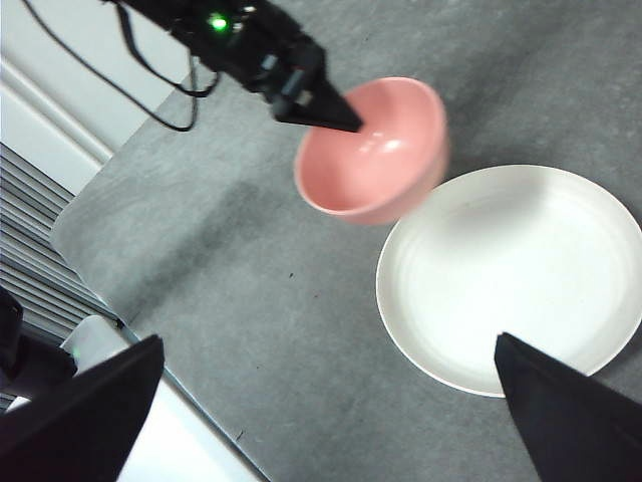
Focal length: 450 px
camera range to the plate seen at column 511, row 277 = 365 mm.
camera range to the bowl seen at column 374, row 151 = 408 mm.
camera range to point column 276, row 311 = 458 mm.
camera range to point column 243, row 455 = 398 mm.
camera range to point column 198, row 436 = 449 mm.
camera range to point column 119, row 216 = 673 mm.
